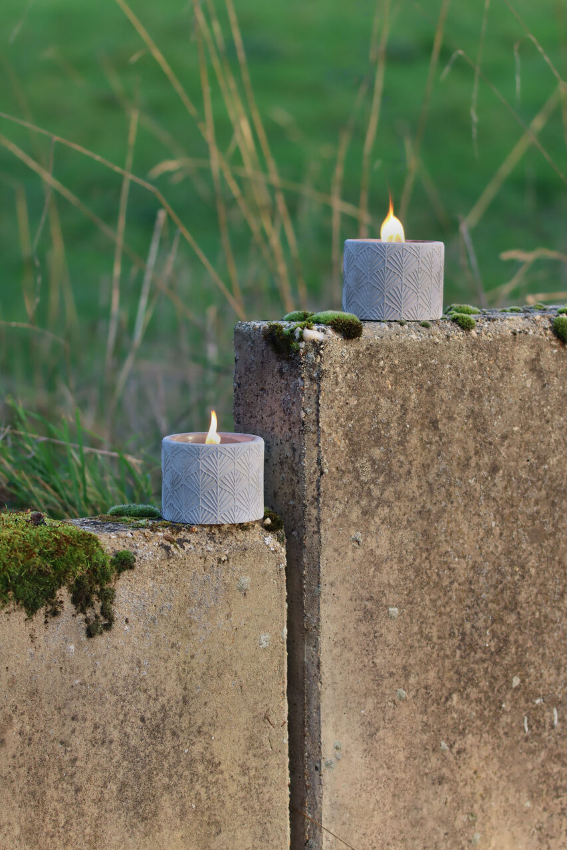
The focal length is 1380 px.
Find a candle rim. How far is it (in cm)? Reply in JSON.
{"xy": [399, 243], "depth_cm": 119.2}
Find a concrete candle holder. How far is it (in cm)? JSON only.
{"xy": [212, 479], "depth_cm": 111.5}
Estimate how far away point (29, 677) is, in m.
1.047
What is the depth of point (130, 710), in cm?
108.9
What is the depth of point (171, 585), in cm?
110.3
